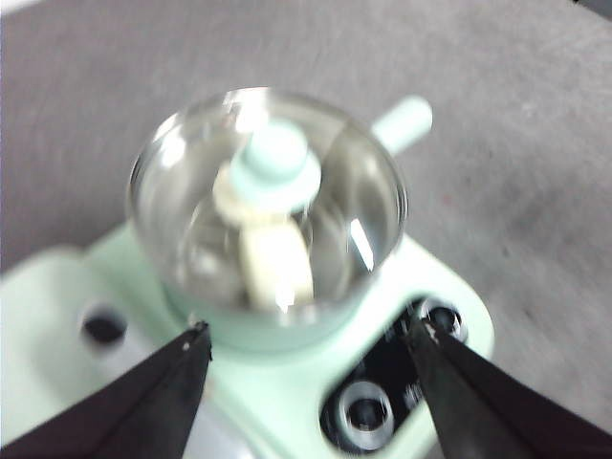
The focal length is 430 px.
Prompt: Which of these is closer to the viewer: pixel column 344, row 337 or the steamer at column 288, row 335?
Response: The steamer at column 288, row 335.

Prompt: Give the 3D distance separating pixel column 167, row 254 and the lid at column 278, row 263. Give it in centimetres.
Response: 6.4 cm.

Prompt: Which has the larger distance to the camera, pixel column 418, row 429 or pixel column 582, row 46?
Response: Pixel column 582, row 46.

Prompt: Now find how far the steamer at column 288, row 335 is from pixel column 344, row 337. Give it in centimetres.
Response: 7.3 cm.

